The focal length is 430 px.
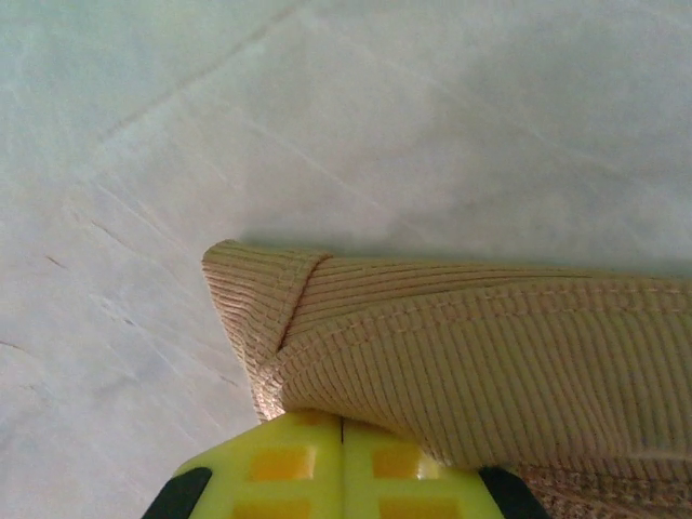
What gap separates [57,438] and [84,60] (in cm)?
12.2

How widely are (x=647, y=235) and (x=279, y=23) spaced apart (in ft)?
0.240

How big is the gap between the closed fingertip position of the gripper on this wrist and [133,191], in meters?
0.072

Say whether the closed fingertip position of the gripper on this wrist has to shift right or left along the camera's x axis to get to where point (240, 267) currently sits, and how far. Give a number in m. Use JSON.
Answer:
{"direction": "left", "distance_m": 0.022}

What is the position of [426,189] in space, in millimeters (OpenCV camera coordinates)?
(16, -13, 78)

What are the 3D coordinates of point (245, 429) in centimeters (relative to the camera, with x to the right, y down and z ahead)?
(-2.5, 4.4, 11.1)

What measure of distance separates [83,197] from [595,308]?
0.115m

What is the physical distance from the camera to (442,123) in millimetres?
73

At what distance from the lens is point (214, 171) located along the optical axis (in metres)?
0.091

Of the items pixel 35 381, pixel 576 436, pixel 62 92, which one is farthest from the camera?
pixel 35 381

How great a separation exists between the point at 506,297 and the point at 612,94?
0.115 ft

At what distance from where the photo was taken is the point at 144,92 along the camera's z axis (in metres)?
0.091

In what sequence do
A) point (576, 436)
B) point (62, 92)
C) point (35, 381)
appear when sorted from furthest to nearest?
point (35, 381) → point (62, 92) → point (576, 436)

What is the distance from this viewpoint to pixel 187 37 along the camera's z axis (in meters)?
0.084

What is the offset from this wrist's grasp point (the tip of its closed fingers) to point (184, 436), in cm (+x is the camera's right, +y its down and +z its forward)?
(-4.5, 1.5, 2.7)

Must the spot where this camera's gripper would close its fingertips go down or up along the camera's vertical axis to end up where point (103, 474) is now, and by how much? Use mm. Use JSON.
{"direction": "down", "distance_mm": 36}

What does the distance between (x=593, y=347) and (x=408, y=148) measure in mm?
45

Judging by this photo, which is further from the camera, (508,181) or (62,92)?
(62,92)

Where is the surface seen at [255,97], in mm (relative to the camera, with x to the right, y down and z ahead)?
(-17, -32, 83)

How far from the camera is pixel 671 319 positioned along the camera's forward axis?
64 millimetres

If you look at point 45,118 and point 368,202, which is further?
point 45,118

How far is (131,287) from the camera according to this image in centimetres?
11.0

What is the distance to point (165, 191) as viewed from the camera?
0.097m

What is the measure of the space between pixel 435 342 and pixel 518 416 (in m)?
0.017

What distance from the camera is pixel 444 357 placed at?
7.1 centimetres

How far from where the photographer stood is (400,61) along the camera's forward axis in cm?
7.3

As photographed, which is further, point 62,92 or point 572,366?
point 62,92
